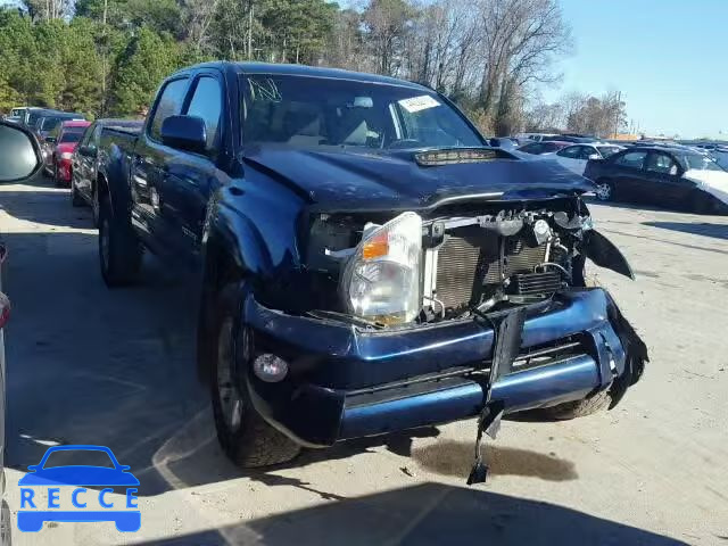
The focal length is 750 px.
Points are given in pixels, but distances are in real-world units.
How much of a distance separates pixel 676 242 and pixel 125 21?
6002 cm

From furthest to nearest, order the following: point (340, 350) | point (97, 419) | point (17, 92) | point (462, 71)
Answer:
point (462, 71)
point (17, 92)
point (97, 419)
point (340, 350)

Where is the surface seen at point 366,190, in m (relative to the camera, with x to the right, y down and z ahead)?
(0.01, -0.35, 3.17)

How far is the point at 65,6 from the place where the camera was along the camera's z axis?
6994 centimetres

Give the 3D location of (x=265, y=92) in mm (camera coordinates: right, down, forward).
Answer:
(-582, -1066, 4453)

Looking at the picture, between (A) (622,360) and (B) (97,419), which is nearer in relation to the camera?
(A) (622,360)

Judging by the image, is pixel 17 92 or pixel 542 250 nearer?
pixel 542 250

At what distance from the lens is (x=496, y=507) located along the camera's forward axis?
344cm

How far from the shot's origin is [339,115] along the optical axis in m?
4.57

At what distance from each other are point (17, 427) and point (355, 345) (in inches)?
86.6

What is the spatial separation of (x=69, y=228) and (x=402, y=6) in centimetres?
5348

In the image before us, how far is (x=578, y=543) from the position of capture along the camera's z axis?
3180 millimetres

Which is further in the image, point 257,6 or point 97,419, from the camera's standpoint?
point 257,6

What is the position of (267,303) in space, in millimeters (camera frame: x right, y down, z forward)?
(-404, 127, 3166)

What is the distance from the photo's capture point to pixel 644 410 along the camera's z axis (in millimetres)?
4633

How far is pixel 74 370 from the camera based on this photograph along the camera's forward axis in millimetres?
4906

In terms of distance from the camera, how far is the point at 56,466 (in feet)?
11.9

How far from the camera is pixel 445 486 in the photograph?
3.63 metres

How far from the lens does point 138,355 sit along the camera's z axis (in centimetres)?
523

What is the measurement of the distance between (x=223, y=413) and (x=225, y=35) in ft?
186

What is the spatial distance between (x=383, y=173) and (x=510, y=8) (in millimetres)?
53751

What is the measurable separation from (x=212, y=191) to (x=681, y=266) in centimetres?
754

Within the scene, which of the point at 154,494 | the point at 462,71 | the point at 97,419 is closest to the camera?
the point at 154,494
